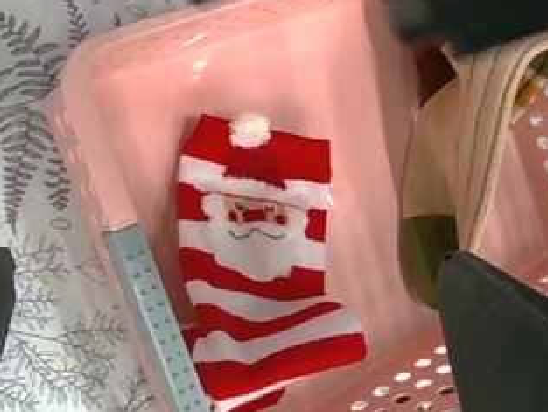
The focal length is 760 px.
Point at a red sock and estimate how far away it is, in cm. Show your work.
Location: (279, 333)
Edges: (235, 119), (284, 385)
Apparent span = √((284 - 235)² + (385 - 119)²) = 270 px
True span ≈ 12.0 cm
Distance = focal length × true span / apparent span = 760 × 12.0 / 270 = 33.8 cm
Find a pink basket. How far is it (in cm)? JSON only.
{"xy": [288, 53], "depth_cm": 38.9}
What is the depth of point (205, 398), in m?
0.27
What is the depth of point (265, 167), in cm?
36.5
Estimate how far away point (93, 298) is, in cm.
33.7
